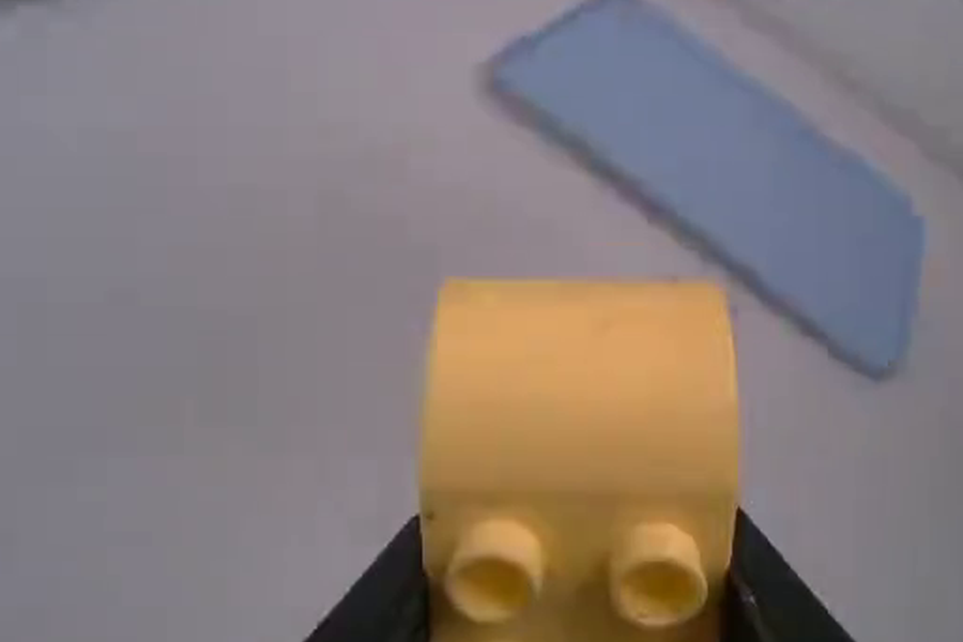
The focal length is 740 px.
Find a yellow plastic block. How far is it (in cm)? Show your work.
Position in the image: (580, 387)
Opposite edges: (419, 502), (736, 502)
Span in the image = 736 - 419 = 317 px
Physical span ≈ 3.2 cm
Distance from the camera = focal length × physical span / span in the image = 740 × 3.2 / 317 = 7.5 cm
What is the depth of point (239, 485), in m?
0.292
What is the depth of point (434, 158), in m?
0.467
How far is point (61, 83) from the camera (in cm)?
37.3
